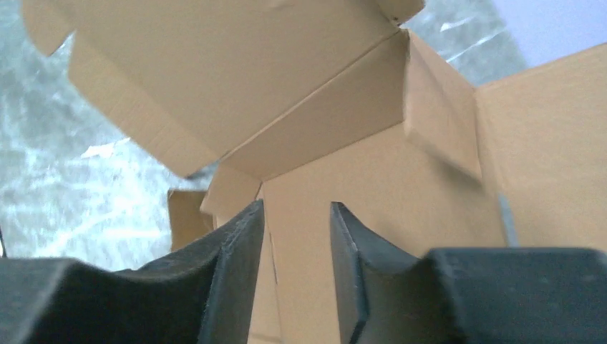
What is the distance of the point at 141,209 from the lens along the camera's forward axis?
1.182ft

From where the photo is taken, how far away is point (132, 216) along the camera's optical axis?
358 mm

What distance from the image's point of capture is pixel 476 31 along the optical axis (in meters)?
0.45

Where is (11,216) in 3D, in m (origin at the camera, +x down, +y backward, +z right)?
(0.052, -0.347, -0.337)

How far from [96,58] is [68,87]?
0.13 m

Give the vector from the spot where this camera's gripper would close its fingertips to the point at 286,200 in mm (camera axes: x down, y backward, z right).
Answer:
(13, -179, -18)

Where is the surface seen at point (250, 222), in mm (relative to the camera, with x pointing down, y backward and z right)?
(19, -115, -21)

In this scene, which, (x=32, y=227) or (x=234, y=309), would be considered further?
(x=32, y=227)

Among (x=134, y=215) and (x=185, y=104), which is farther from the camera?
(x=134, y=215)

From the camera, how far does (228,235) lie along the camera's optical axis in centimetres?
9.8

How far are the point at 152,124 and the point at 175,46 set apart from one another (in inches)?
4.90

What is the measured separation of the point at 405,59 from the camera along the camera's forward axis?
15.4 centimetres

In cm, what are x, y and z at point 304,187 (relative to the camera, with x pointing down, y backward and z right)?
(1.6, -30.2, -0.4)

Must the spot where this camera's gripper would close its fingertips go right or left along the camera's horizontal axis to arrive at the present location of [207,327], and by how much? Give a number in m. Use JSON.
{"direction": "left", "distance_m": 0.017}

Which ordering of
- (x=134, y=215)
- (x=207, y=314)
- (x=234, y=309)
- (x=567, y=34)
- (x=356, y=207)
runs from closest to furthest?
(x=207, y=314) < (x=234, y=309) < (x=356, y=207) < (x=134, y=215) < (x=567, y=34)

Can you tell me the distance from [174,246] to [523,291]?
32.1cm

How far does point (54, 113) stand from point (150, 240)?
0.20 m

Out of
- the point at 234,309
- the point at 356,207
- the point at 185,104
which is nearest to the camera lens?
the point at 234,309

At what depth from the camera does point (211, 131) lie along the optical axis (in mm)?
295

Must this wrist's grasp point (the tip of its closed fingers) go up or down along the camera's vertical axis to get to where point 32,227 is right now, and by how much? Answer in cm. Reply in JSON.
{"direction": "down", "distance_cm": 4.6}

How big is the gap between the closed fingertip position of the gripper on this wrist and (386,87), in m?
0.09

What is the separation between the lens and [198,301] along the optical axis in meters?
0.06

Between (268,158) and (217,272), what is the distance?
0.23 metres

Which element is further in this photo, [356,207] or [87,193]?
[87,193]

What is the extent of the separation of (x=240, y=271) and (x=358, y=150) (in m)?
0.16

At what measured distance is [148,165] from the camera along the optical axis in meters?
0.37

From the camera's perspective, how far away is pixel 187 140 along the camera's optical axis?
325mm
